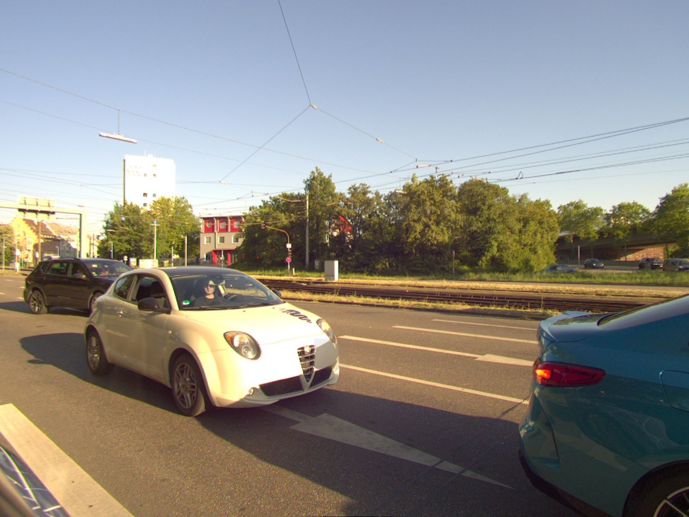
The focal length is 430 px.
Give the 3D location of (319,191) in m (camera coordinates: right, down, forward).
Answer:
(-3.49, -9.38, 61.78)

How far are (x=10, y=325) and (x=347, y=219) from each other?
47125 millimetres

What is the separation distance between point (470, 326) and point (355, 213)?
1754 inches

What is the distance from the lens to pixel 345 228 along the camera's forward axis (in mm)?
55921

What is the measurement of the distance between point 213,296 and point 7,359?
3765 mm

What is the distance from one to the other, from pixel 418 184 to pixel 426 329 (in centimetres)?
4047

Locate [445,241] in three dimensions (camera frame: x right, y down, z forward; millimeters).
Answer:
(10840, -1818, 45720)

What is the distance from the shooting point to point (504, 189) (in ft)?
158

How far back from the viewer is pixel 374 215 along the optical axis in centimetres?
6299

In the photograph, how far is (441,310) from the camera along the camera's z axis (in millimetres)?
12993

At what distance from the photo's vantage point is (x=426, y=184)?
4885cm

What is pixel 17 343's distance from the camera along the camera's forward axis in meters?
8.49

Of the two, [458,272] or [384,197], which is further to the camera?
[384,197]

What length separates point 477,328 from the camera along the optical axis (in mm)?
9712

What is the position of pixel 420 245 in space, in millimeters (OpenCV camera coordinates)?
(8806, -1442, 48860)

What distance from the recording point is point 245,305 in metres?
4.72

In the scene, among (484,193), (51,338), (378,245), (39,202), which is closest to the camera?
(51,338)

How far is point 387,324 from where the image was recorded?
10303 mm

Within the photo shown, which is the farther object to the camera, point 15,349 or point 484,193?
point 484,193

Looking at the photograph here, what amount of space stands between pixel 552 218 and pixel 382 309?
54.7 m

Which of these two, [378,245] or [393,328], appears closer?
[393,328]

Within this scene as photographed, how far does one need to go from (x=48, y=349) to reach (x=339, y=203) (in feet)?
163

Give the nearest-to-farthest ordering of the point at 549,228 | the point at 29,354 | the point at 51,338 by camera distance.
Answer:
the point at 29,354 → the point at 51,338 → the point at 549,228
